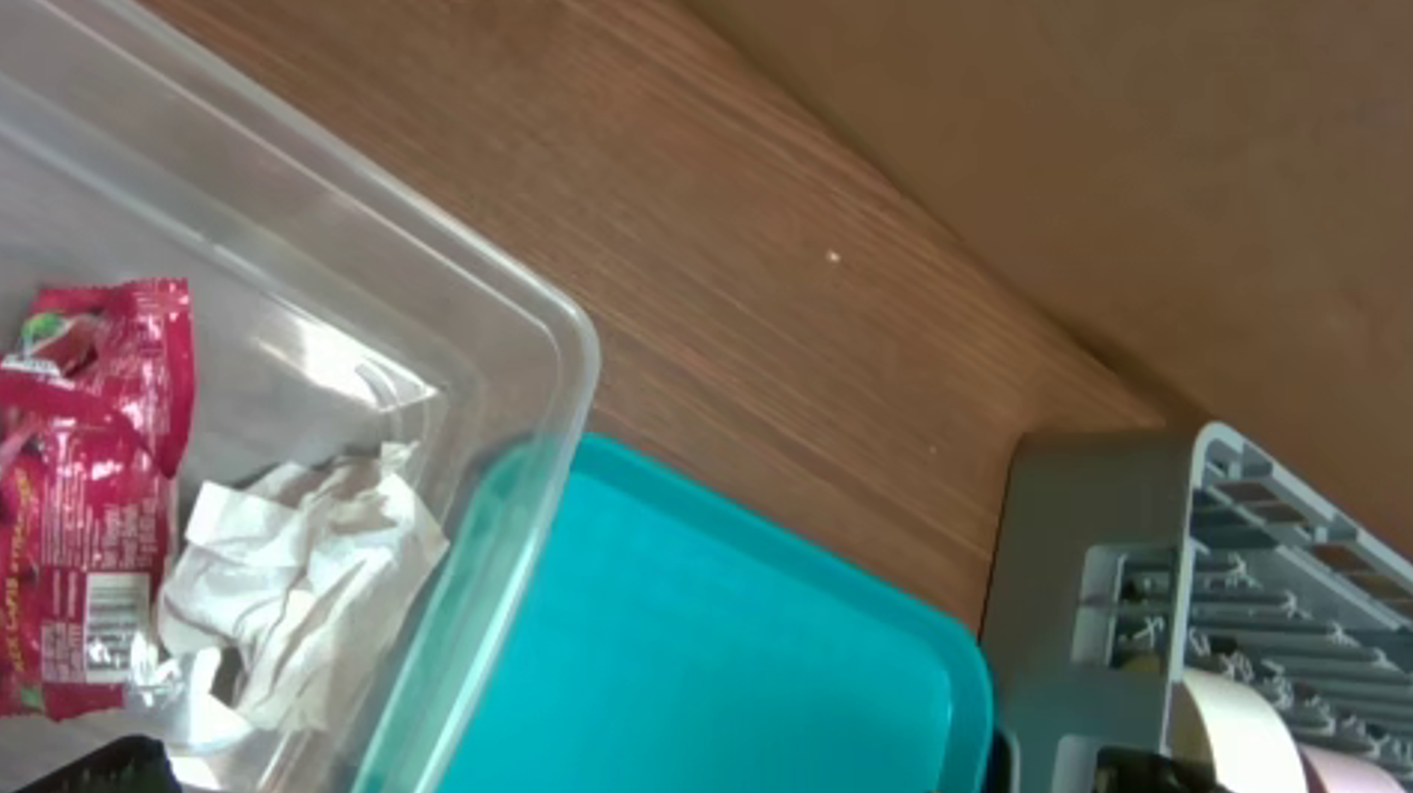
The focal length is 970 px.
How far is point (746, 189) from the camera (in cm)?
46.9
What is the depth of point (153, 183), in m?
0.322
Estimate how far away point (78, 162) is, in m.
0.314
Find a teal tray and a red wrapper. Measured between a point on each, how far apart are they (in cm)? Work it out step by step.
Teal tray: at (731, 716), depth ≈ 42.7 cm
Red wrapper: at (61, 544), depth ≈ 28.6 cm
Offset across the image ≈ 23.0 cm
Depth offset = 42.7 − 28.6 = 14.1 cm
Total distance = √(offset across the image² + depth offset²) = √(23.0² + 14.1²) = 27.0 cm
